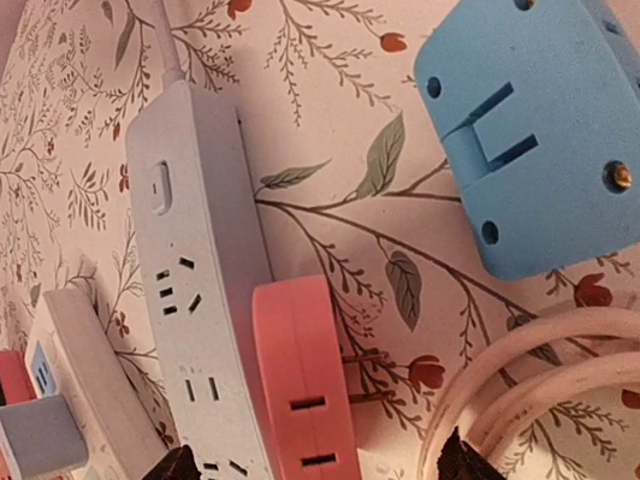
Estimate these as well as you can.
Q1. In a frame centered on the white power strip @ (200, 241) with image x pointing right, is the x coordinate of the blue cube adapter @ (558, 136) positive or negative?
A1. Positive

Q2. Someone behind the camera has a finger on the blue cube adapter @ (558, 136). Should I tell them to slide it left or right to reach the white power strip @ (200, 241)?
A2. Left

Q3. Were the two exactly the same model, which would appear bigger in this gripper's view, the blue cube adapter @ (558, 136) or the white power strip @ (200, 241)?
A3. The blue cube adapter

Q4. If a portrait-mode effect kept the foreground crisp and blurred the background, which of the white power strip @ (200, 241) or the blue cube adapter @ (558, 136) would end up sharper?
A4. The blue cube adapter

